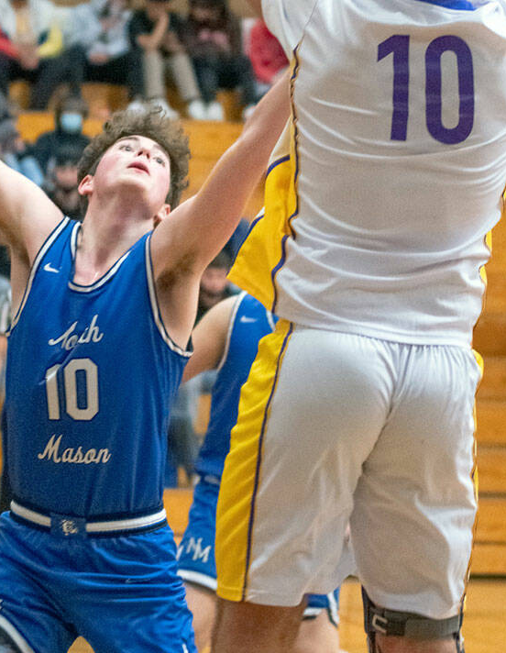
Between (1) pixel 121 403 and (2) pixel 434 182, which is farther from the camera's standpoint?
(1) pixel 121 403

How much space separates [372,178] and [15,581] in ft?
3.96

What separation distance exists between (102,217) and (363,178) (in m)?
0.95

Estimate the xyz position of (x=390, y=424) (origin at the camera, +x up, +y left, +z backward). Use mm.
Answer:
(-169, -239, -3099)

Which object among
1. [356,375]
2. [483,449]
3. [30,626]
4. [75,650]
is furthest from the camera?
[483,449]

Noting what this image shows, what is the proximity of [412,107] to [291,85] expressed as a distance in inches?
9.3

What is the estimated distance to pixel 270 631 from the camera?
316 cm

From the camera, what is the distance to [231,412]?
5496 mm

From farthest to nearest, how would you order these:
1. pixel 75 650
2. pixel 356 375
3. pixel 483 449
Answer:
pixel 483 449 > pixel 75 650 > pixel 356 375

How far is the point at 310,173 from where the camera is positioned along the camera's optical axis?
3.16 meters

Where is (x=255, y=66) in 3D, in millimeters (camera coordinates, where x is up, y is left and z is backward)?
(2265, -17, -15577)

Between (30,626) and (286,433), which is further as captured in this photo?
(30,626)

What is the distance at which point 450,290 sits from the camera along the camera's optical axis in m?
3.17

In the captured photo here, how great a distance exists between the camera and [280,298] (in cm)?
318

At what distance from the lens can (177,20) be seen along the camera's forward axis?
1515cm

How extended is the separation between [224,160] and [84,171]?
761 millimetres

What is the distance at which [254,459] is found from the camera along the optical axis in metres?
3.14

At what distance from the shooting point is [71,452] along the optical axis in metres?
3.69

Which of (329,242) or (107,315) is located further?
(107,315)

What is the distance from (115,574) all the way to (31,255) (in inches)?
28.7

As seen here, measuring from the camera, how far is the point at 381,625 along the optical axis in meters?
3.28

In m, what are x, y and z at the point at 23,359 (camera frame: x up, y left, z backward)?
(-0.07, 0.49, -3.75)

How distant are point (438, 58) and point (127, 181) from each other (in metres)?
0.97
